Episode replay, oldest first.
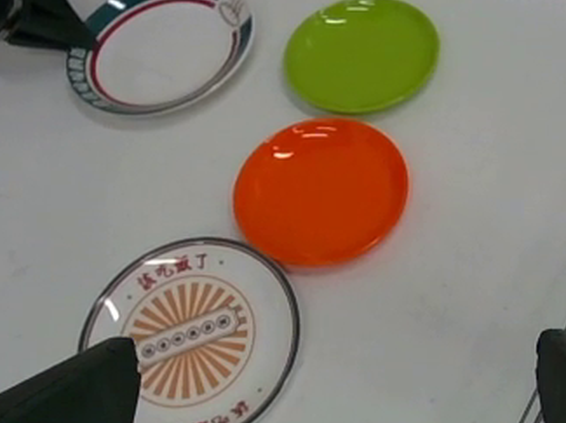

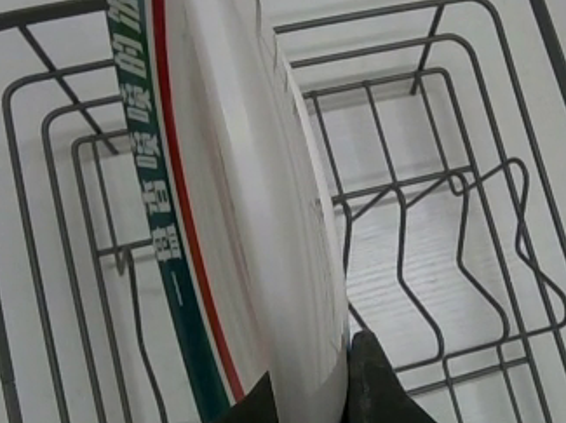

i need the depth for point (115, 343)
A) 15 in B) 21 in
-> A
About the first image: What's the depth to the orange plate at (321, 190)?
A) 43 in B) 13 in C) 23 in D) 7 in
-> C
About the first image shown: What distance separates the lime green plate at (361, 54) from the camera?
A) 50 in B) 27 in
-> B
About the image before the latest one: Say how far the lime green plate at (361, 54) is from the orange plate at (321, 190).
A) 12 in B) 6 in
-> B
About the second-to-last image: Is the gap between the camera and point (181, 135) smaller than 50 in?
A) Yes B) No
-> A
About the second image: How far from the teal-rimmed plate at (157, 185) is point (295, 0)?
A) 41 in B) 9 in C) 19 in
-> B
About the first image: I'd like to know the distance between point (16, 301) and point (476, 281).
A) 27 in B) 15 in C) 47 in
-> B
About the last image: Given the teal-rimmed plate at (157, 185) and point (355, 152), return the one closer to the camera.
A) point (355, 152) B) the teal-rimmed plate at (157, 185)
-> B
